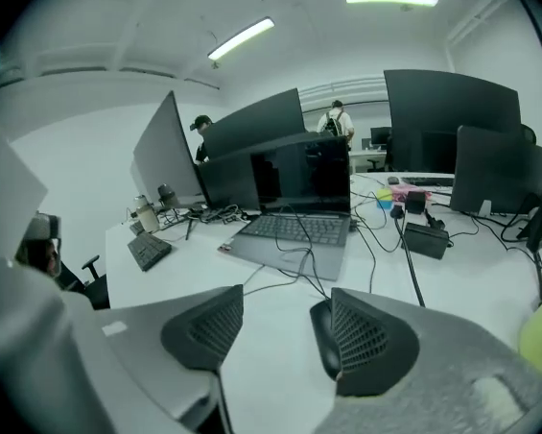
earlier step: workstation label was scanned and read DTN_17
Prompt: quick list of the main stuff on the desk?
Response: laptop, monitors, keyboards, mouse, cables

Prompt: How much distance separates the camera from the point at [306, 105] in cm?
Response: 247.4cm

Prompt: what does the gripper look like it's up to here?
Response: It seems to be reaching for the black mouse on the desk, maybe to pick it up or move it.

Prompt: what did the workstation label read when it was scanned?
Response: DTN_17

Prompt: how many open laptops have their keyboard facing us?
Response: Just one laptop has its keyboard facing the camera.

